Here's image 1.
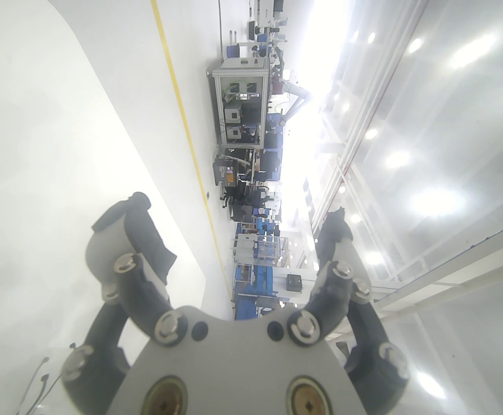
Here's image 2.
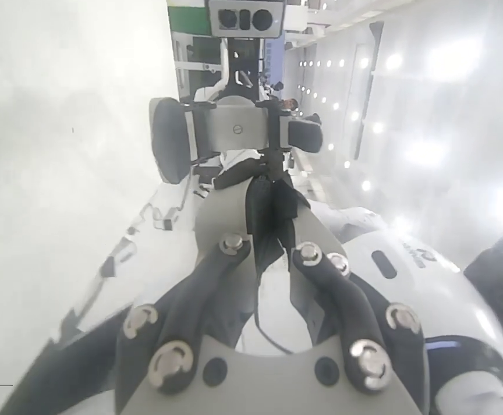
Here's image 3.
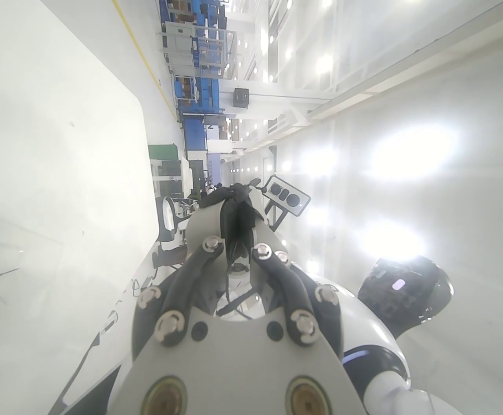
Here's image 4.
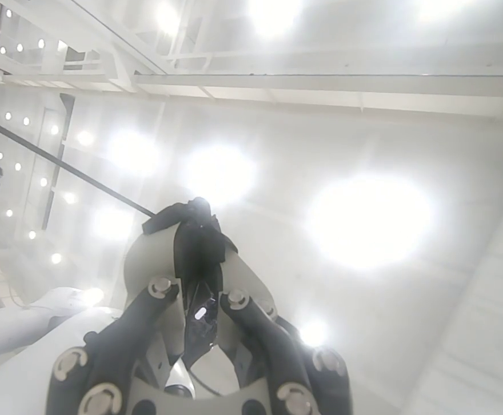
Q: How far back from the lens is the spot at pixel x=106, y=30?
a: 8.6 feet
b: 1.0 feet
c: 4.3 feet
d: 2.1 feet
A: a
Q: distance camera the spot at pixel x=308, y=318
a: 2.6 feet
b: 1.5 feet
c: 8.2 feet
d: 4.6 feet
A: c
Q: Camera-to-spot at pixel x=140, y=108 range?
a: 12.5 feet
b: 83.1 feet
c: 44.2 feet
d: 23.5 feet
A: a
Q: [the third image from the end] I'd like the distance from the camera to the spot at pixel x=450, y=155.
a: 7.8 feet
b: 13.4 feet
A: b
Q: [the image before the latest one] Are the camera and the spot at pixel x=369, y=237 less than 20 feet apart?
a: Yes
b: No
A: a
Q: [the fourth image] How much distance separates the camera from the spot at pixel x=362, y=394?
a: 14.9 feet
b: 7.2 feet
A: b
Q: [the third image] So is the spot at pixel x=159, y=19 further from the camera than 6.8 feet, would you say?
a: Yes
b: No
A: a
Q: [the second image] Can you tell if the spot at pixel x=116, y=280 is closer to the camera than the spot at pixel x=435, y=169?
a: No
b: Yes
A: b
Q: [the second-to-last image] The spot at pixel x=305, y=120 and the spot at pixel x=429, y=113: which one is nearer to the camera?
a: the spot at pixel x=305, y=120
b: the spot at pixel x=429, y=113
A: b
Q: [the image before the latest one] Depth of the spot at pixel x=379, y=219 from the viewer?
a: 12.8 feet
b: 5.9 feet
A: a
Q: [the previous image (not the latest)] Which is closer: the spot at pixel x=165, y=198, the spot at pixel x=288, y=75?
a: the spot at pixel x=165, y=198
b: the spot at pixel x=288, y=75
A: a
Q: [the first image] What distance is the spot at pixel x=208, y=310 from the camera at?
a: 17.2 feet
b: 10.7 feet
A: b
